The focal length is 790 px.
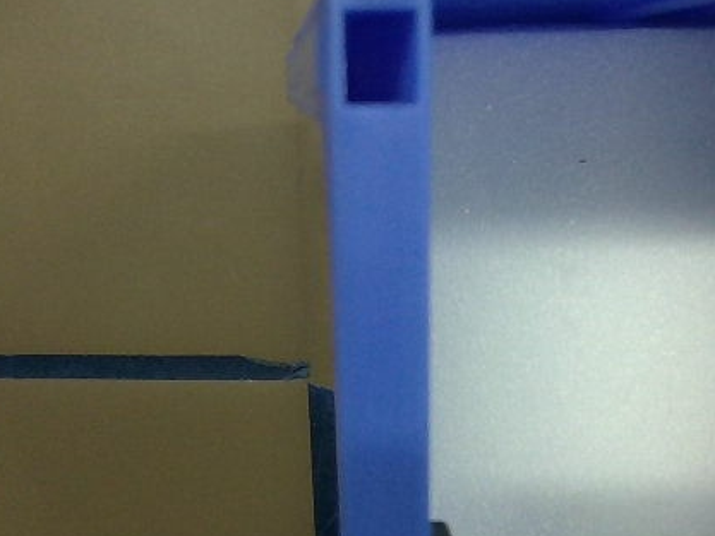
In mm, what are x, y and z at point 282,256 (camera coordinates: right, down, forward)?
(-28, -4, 292)

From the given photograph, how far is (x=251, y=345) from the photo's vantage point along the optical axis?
29.9 centimetres

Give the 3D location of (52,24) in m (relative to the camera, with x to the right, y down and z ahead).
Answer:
(-0.108, -0.086, 0.280)

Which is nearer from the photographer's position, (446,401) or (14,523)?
(446,401)

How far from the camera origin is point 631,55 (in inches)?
9.66

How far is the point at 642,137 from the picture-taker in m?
0.25

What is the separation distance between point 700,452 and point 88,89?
0.820 feet

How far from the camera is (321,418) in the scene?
0.993 ft

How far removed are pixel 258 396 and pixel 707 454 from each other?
162mm

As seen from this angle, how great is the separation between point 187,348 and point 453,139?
0.423ft

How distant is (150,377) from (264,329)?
0.05 metres

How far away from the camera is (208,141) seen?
28.5cm

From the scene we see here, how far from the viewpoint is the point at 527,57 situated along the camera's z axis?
245 mm

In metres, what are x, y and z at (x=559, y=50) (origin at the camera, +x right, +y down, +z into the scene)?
(0.062, -0.066, 0.245)

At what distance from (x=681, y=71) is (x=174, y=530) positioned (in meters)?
0.25

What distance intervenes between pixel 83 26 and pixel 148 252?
83 mm

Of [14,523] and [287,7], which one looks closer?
[287,7]

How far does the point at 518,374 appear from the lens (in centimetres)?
26.7

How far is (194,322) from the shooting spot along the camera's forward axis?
0.980 ft

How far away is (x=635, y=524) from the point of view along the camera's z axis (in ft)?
0.92
